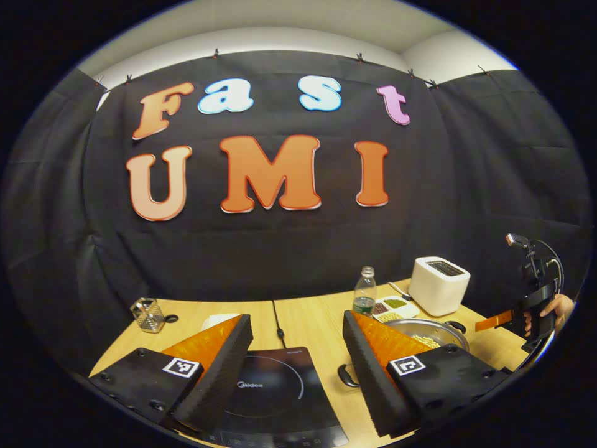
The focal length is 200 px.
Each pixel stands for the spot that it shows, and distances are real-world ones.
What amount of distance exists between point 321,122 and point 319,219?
16.23 inches

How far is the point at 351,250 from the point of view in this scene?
73.4cm

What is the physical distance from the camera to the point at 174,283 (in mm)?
694

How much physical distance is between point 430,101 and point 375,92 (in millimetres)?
363

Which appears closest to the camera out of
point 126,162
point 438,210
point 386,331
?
point 386,331

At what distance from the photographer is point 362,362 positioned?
7.6 cm

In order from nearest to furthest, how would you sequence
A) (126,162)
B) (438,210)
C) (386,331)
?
(386,331) → (126,162) → (438,210)

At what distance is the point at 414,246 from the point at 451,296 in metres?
0.369

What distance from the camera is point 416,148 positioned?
697mm

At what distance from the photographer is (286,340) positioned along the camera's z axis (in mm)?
456

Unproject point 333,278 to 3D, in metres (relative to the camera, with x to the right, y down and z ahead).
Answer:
(0.140, 0.243, 0.750)

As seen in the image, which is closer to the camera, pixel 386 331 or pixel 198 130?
pixel 386 331

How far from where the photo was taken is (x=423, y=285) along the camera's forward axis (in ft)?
1.760

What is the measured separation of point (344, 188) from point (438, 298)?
53.0cm

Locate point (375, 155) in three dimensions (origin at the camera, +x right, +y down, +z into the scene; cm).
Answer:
(29.6, -29.8, 68.3)

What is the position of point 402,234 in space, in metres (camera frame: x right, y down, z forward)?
(0.431, 0.049, 0.743)

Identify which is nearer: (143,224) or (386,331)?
(386,331)

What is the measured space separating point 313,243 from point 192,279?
516mm

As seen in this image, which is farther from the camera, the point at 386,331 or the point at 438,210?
the point at 438,210

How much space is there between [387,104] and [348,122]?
0.252 m

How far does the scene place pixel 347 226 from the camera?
2.348ft

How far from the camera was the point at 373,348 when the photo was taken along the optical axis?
0.276ft

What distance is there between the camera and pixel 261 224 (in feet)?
2.262
